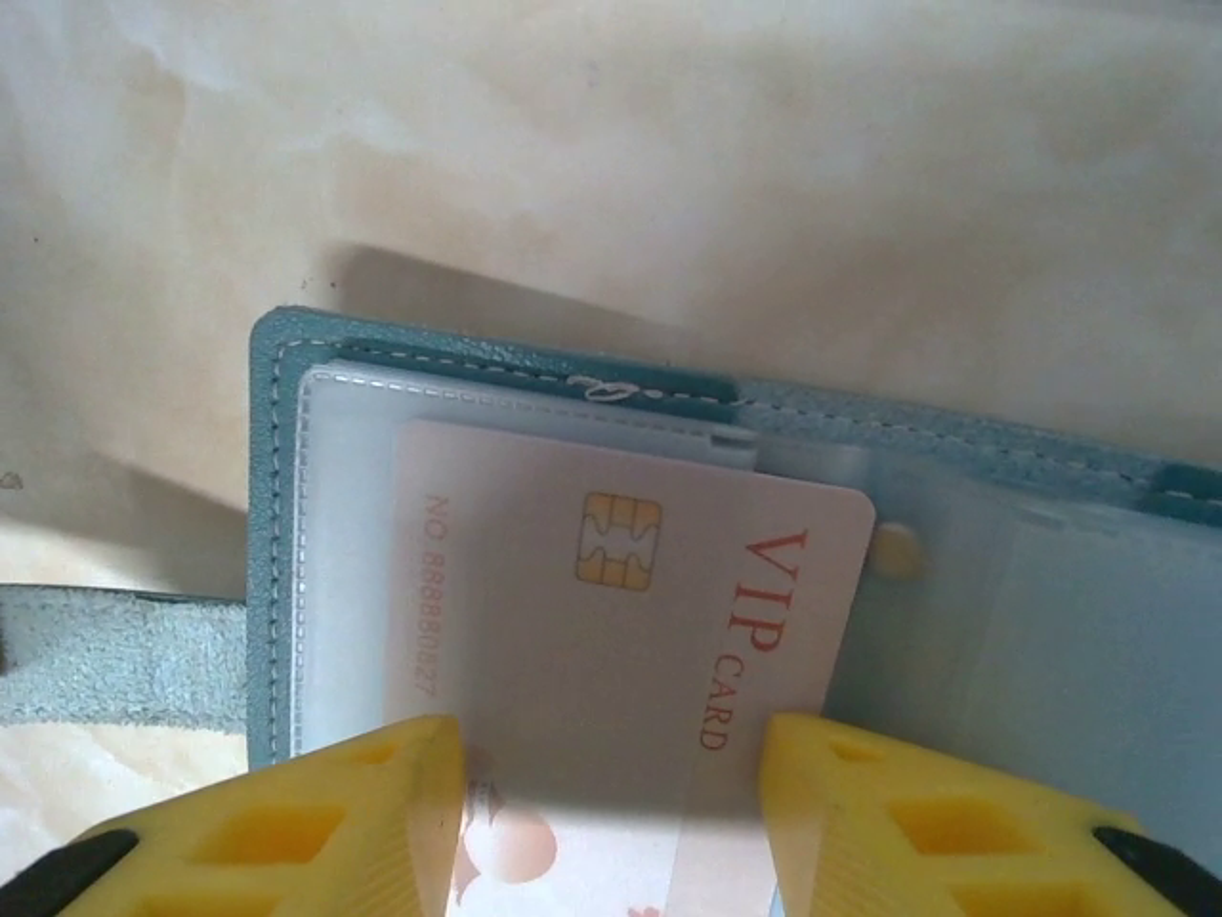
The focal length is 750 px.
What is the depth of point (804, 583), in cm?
8.4
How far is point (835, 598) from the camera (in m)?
0.084
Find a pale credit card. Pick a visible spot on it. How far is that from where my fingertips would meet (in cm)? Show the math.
Where the fingertips would meet: pixel (616, 750), depth ≈ 9.3 cm
Pale credit card: pixel (613, 612), depth ≈ 8.8 cm
Ahead = object depth − fingertip depth = 8.8 − 9.3 = -0.5 cm
Right of the fingertips ≈ 0.0 cm
Down from the fingertips ≈ -1.8 cm
Straight-line distance = √(ahead² + right² + down²) = √((-0.5)² + 0.0² + (-1.8)²) = 1.9 cm
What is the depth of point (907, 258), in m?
0.079
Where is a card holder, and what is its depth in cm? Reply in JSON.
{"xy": [1037, 631], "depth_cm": 7.9}
